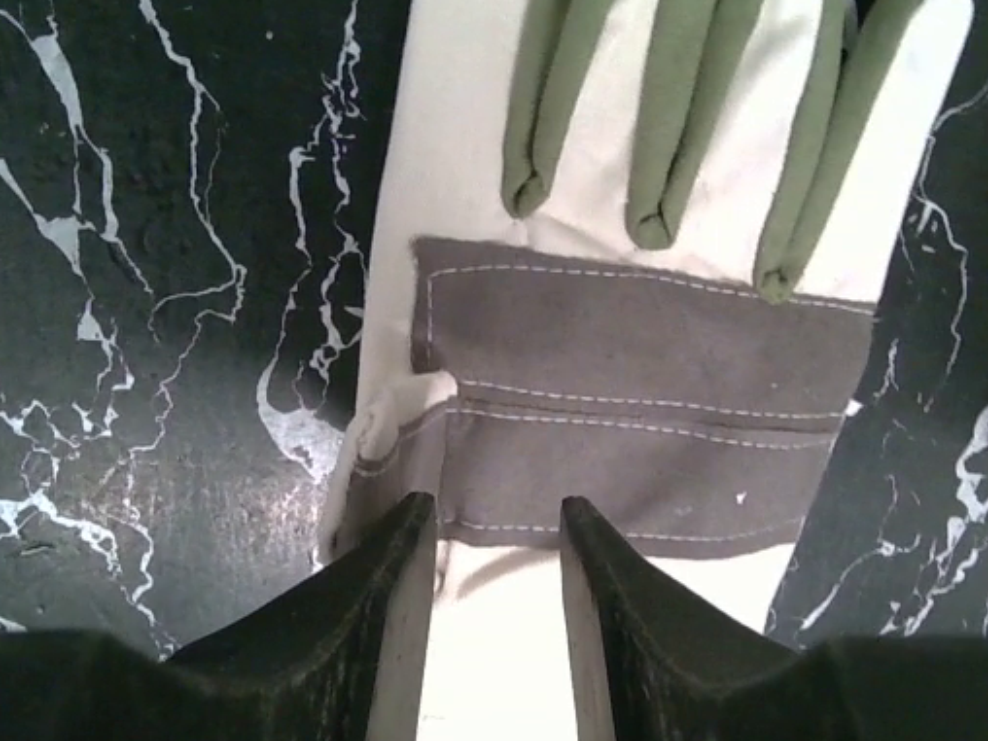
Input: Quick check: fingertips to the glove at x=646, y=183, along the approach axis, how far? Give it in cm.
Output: It's 7.4 centimetres.
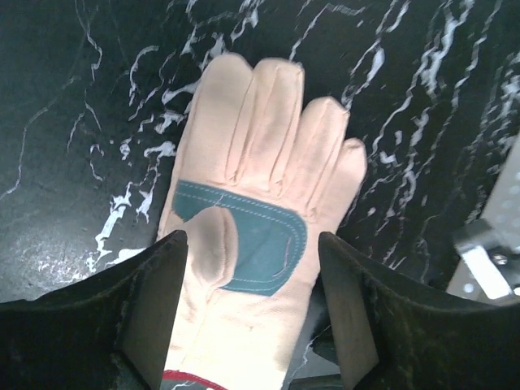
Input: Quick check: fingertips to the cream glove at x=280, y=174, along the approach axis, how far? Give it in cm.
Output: It's 7.4 centimetres.
